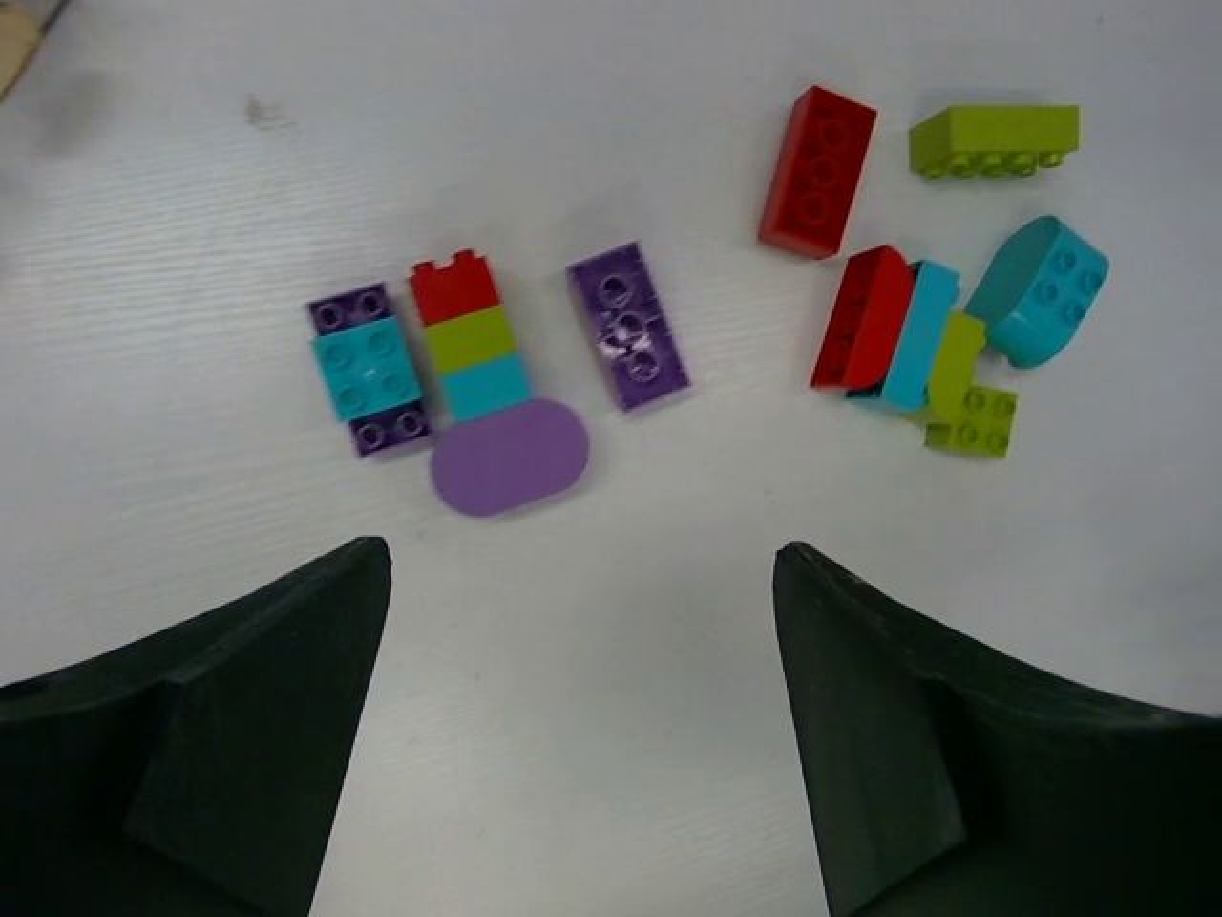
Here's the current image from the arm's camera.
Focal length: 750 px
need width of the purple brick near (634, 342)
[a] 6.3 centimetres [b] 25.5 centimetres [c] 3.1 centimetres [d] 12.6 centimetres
c
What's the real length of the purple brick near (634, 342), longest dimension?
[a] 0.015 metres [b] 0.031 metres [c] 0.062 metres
c
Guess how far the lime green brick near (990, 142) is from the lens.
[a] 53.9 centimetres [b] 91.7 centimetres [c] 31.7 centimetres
c
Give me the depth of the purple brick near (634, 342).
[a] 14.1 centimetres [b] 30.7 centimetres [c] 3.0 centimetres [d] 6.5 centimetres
b
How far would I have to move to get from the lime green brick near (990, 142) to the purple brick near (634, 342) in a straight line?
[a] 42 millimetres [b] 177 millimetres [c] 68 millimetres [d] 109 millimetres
b
